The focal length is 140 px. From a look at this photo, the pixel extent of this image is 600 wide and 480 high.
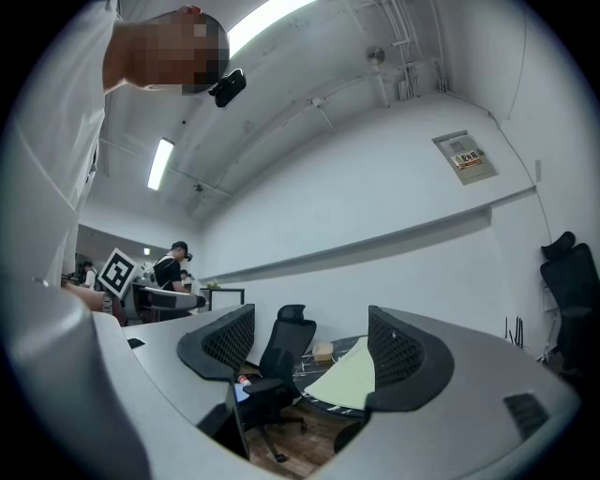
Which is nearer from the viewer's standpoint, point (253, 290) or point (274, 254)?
point (274, 254)

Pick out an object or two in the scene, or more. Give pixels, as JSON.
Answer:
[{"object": "towel", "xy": [350, 378]}]

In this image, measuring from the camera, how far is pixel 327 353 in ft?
2.192

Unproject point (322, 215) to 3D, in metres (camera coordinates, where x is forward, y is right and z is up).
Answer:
(1.353, 0.172, 0.226)

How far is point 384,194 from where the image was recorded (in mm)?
1058

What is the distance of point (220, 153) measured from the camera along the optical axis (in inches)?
76.91

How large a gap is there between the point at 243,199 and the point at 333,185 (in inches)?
67.30

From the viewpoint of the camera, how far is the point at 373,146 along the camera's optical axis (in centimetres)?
120.5

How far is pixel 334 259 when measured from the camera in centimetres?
133.7

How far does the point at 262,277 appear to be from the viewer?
1832 mm

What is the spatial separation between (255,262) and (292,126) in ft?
6.100

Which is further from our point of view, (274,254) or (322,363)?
(274,254)

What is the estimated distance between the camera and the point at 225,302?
1.346 metres

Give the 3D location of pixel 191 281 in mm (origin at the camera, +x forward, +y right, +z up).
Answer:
(2961, -2900, -1107)

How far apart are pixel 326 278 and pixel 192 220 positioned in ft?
12.417

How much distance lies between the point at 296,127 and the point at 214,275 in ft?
9.230

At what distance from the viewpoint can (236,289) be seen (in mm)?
1438
